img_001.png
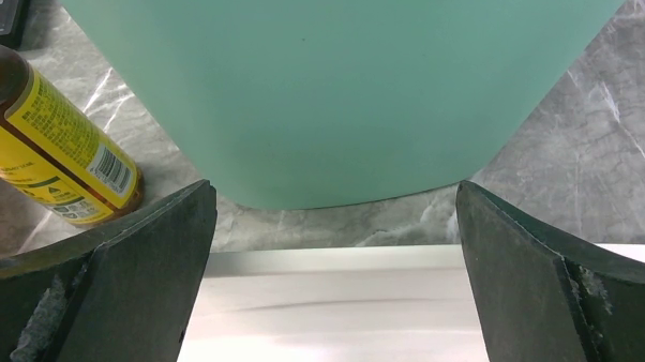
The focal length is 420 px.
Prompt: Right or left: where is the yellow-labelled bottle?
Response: Left.

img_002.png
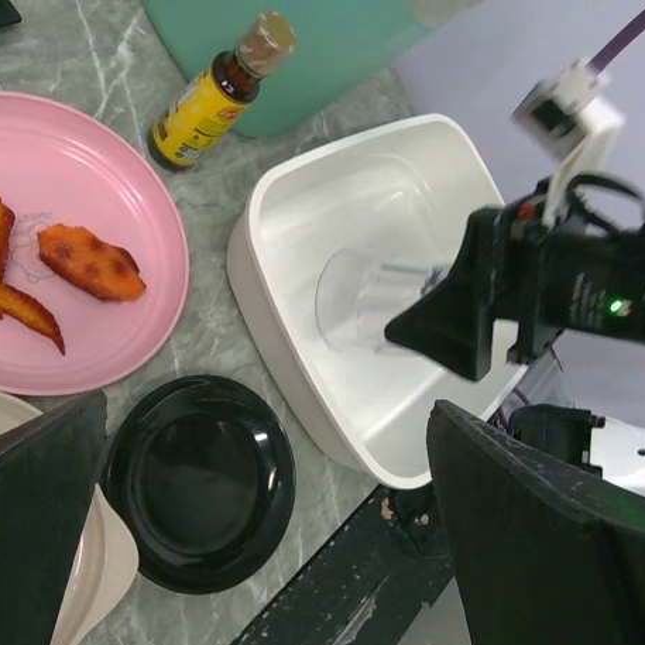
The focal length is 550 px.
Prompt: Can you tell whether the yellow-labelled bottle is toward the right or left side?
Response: Left.

